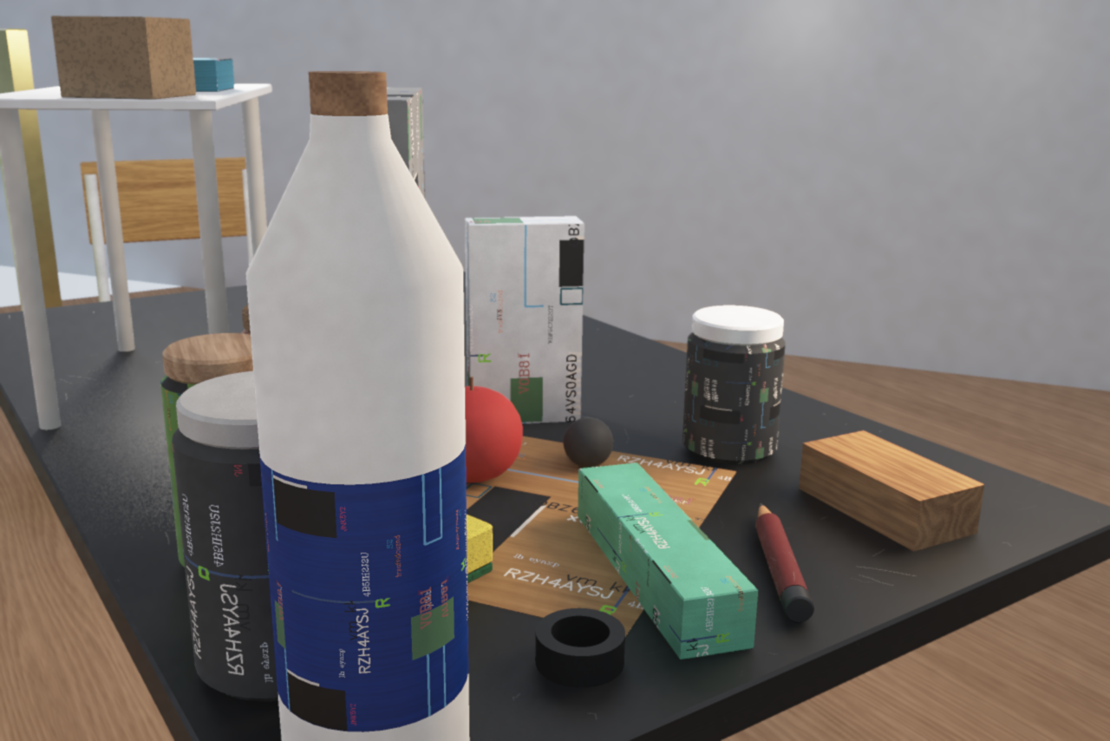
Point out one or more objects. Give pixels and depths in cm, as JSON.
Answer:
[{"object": "block", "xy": [891, 489], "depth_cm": 71.7}]

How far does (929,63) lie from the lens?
3.63m

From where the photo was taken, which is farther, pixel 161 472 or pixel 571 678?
pixel 161 472

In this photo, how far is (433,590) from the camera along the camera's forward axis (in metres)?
0.45

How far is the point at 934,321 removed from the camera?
151.79 inches

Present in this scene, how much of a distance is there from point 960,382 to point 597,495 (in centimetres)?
339.8

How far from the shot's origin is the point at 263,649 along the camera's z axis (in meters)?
0.52

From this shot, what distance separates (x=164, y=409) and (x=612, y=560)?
29.4 centimetres

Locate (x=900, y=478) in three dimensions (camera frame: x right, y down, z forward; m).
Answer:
(0.240, 0.075, 0.731)

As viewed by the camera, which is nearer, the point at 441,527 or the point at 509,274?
the point at 441,527

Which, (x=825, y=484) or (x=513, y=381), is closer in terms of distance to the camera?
(x=825, y=484)

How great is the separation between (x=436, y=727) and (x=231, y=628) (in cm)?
12.3

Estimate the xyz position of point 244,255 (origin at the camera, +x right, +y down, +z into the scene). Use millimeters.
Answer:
(-1442, -535, 4893)

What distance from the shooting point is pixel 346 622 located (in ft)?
1.43

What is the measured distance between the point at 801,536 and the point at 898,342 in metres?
3.39

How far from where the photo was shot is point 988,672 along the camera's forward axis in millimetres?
2029

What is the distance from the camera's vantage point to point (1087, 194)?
3.56 m

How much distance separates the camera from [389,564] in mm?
430
